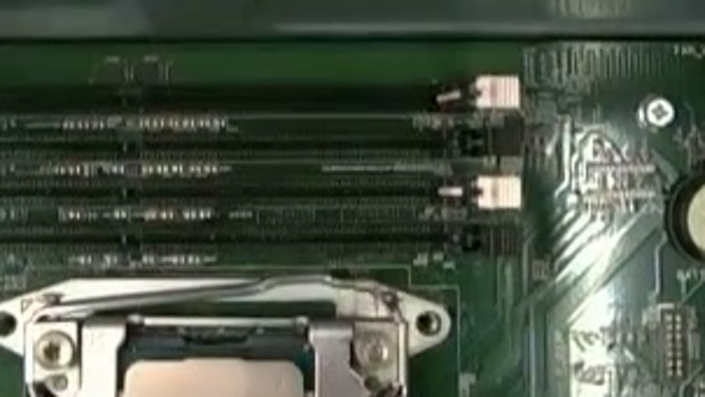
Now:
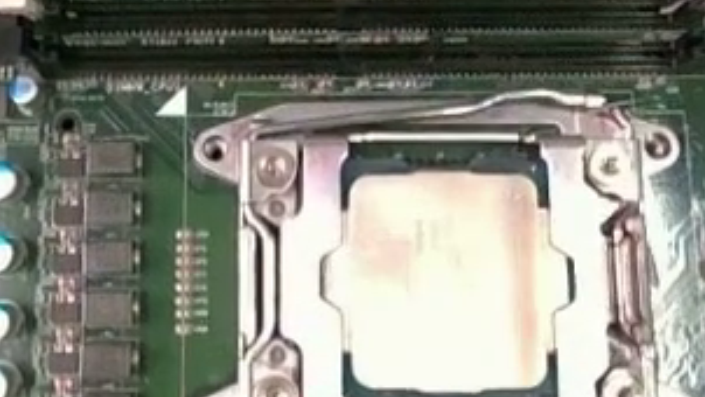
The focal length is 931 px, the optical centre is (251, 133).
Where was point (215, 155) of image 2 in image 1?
[5, 329]
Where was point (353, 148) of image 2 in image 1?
[131, 331]
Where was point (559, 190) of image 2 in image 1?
[325, 375]
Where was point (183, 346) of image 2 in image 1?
out of view
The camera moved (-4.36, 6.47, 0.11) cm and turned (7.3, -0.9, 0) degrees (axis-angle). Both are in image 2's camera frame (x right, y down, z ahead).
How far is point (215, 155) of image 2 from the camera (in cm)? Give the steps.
Same point in image 1: (5, 329)
Lens distortion: small
Corrected for the turn = (5, 329) rotated by (-7.3, 0.9, 0) degrees = (12, 456)
Parallax in y = 456 - 155 = 301 px
Pixels from centre = 456 - 133 = 323 px
Depth = (focal length × move down - pixels from centre × move ahead) / parallax = (931 × 6.47 - 323 × 0.11) / 301 = (6023.57 - 35.53) / 301 = 5988.04 / 301 = 19.9 cm
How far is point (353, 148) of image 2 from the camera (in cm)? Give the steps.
Same point in image 1: (131, 331)
Lens distortion: small
Corrected for the turn = (131, 331) rotated by (-7.3, 0.9, 0) degrees = (142, 459)
Parallax in y = 459 - 148 = 311 px
Pixels from centre = 459 - 133 = 326 px
Depth = (focal length × move down - pixels from centre × move ahead) / parallax = (931 × 6.47 - 326 × 0.11) / 311 = (6023.57 - 35.86) / 311 = 5987.71 / 311 = 19.3 cm
